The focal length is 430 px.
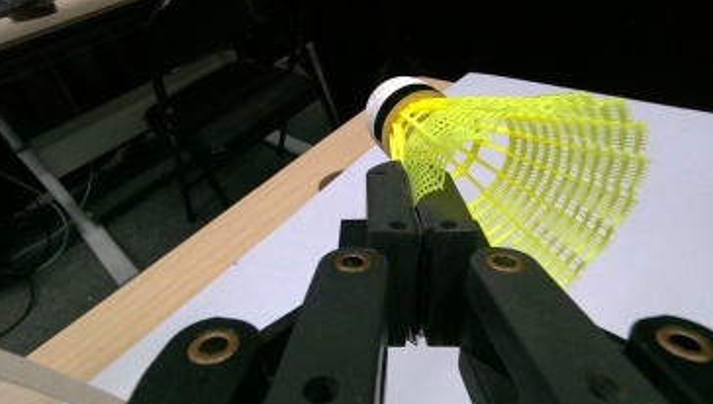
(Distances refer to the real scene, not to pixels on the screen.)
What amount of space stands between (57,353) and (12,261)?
1435 millimetres

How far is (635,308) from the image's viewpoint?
0.901 feet

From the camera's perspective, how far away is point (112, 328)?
38.5cm

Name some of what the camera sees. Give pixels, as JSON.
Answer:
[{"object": "shuttlecock", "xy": [533, 173]}]

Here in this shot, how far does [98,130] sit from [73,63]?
0.228 meters

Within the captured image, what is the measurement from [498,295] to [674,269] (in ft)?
1.000

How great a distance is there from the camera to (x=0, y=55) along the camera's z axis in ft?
2.566

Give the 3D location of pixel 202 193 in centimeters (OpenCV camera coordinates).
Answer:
(-57.4, -3.3, 161.6)

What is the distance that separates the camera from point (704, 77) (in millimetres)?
834

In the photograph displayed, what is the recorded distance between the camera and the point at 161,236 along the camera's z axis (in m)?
1.501

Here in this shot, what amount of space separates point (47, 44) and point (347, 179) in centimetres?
75.1

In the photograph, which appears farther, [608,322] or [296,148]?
[296,148]

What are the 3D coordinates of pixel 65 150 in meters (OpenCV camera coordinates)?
(-0.953, -0.171, 1.429)

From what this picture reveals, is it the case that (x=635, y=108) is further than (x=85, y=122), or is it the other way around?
(x=85, y=122)

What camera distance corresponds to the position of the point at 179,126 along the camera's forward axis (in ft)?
3.597

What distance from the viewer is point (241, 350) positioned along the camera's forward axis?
0.059m

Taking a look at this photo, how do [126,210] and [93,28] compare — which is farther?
[126,210]

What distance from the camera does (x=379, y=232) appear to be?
0.082 m
